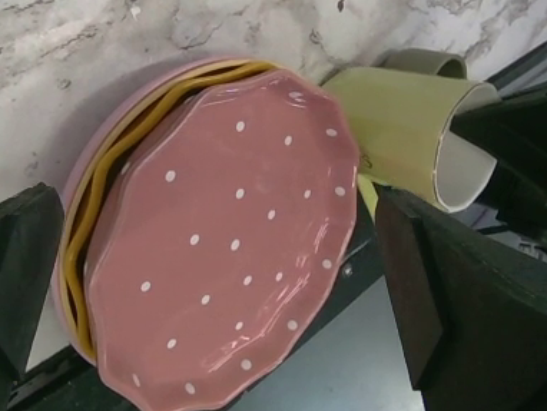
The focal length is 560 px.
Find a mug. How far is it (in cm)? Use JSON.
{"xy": [401, 112], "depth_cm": 35.2}
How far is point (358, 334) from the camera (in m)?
0.568
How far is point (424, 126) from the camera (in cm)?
33.8
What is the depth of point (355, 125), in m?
0.376
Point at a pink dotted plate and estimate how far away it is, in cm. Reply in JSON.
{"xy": [224, 231], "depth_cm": 31.0}
